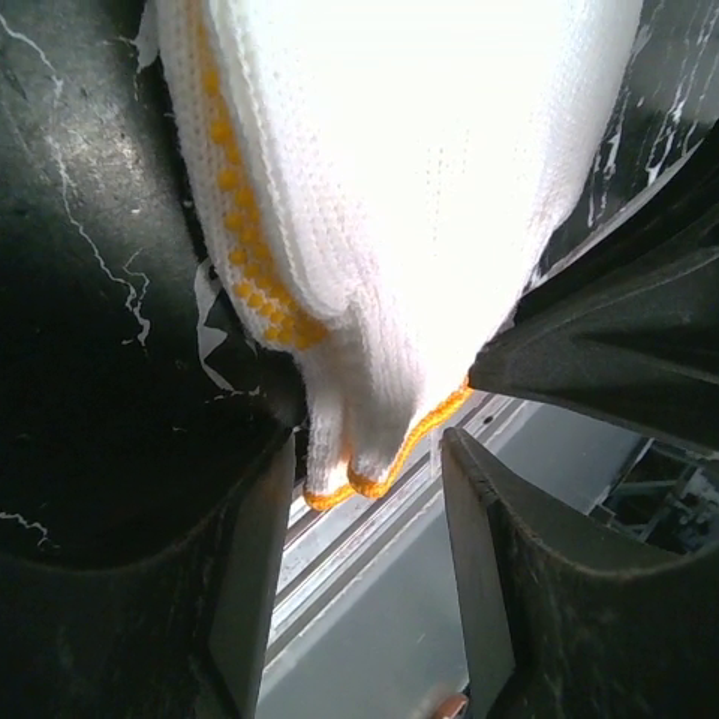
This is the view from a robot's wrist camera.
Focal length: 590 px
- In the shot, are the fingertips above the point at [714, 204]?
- no
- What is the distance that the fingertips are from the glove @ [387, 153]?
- 72 mm
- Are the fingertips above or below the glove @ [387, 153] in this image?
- below
